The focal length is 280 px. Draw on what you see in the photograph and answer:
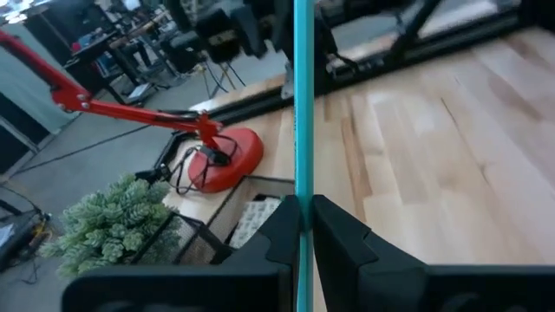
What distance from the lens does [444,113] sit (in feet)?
1.31

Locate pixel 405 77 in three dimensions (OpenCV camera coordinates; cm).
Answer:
(22.6, -14.5, 50.2)

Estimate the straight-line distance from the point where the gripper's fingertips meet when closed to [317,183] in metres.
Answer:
0.30

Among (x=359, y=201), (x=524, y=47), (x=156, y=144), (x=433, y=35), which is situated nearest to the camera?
(x=359, y=201)

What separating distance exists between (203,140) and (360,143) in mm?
275

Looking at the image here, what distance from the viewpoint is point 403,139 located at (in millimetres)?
397

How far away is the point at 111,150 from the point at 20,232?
1.02 m

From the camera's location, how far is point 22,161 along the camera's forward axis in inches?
140.32

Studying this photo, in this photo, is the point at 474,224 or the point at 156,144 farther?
the point at 156,144

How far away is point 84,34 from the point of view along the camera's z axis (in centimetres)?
327.2

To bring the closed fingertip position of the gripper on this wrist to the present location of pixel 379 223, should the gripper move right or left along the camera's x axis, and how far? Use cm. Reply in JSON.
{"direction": "right", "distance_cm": 10.2}

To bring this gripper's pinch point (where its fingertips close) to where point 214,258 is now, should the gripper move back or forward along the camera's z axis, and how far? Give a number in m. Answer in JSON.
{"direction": "forward", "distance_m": 0.202}

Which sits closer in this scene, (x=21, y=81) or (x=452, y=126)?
(x=452, y=126)

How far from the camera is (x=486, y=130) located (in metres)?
0.35

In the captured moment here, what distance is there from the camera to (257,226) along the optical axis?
362 millimetres

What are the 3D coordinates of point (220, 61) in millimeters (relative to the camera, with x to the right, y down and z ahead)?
(-80, -130, 378)

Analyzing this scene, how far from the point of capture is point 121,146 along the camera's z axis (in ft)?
9.54

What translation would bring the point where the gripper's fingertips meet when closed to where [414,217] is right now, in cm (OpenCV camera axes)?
(13.6, 4.6, 19.3)

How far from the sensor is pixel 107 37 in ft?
10.88

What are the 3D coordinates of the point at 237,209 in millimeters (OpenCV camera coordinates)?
(-59, 70, 385)

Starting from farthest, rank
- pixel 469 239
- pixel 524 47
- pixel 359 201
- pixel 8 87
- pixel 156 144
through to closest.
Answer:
pixel 8 87, pixel 156 144, pixel 524 47, pixel 359 201, pixel 469 239

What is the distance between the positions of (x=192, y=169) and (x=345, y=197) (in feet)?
0.95

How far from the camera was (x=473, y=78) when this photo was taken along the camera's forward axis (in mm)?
429

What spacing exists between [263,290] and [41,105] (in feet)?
16.26

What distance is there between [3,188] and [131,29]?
241.4cm

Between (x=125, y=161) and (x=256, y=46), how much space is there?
2687 mm

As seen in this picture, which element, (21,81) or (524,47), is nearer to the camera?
(524,47)
